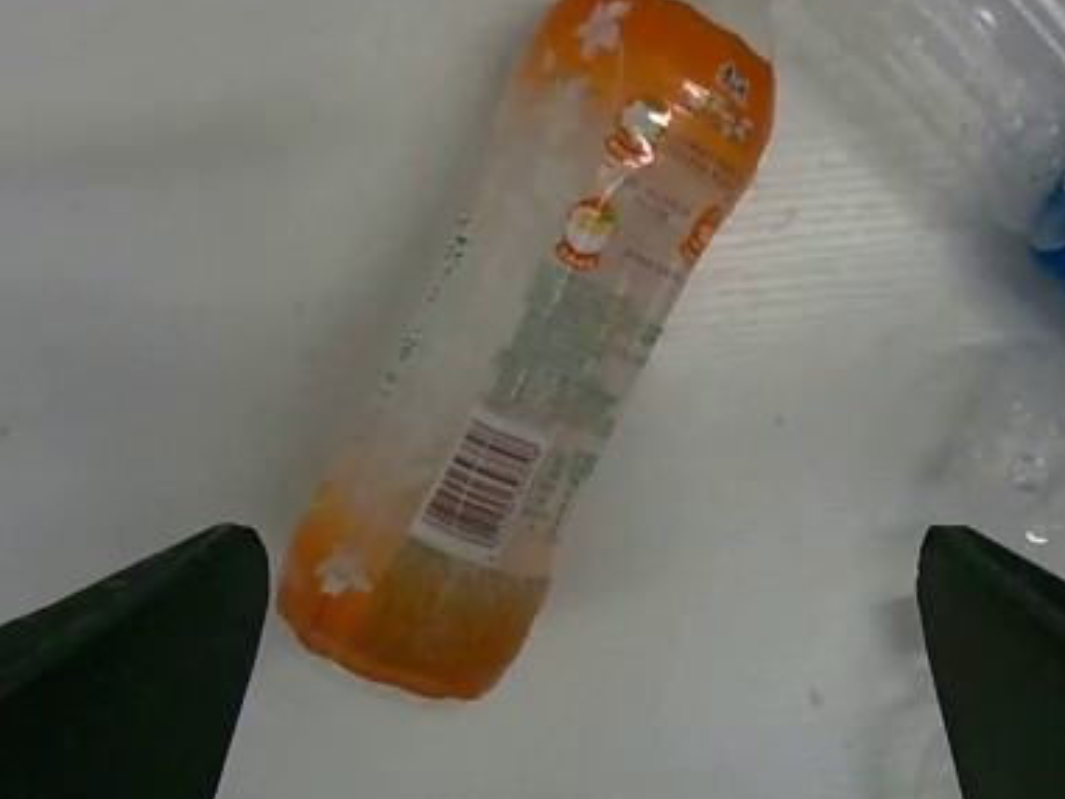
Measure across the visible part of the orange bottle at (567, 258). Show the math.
Physical size ≈ 5.4 cm
Edge pixels: (468, 210), (669, 309)
Size in the image = √((669 − 468)² + (309 − 210)²) = 224 px
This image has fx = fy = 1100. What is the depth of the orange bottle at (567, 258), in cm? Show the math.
Depth = focal length × physical size ÷ size in the image = 1100 × 5.4 ÷ 224 = 26.5 cm
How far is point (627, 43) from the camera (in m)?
0.249
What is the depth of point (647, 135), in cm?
25.0
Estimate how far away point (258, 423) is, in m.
0.307
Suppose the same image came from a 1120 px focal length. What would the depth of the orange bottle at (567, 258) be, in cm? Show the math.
Depth = focal length × physical size ÷ size in the image = 1120 × 5.4 ÷ 224 = 27.0 cm
